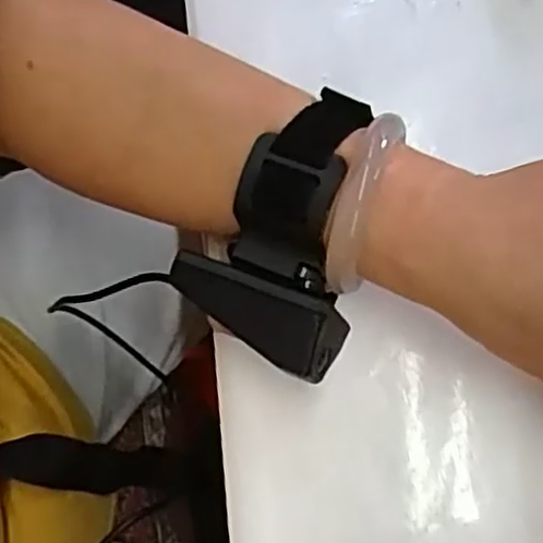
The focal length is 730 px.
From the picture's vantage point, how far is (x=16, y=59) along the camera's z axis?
28.0 cm

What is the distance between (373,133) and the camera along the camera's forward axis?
0.26m

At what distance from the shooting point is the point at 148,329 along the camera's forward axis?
51.6 centimetres

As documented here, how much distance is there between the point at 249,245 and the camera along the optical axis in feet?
0.92

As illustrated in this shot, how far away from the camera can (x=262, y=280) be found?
27.6 centimetres

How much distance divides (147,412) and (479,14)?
37.6cm

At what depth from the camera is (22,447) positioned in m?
0.35

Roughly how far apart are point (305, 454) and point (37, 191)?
301 mm

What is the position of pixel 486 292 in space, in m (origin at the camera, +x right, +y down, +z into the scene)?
(0.072, 0.006, 0.239)

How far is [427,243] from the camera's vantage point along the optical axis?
243 millimetres

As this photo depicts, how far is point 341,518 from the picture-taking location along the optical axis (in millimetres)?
305

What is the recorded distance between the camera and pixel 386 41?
0.35 meters

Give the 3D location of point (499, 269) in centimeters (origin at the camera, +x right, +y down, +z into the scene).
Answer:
(7.5, -0.1, 23.5)

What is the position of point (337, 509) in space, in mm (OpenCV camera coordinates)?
(28, 95, 305)

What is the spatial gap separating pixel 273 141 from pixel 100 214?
0.894 ft

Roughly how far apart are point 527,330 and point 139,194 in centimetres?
15.7

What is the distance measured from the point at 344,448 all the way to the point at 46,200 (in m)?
0.30
